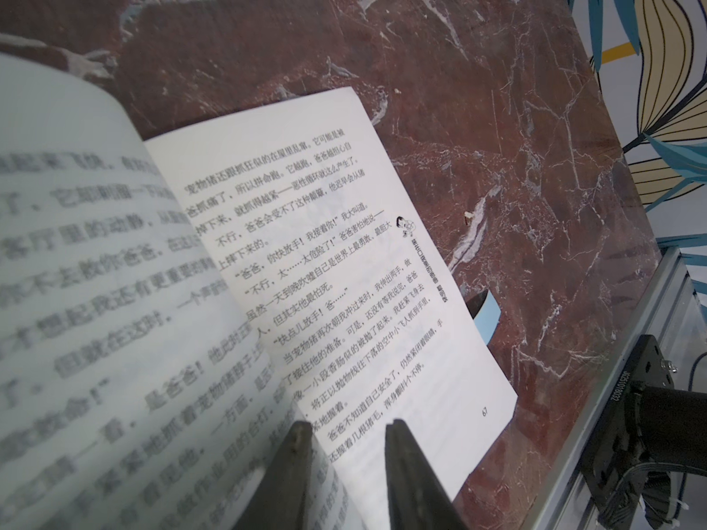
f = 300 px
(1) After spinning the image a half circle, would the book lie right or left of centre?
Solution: right
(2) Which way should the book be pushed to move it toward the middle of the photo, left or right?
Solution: right
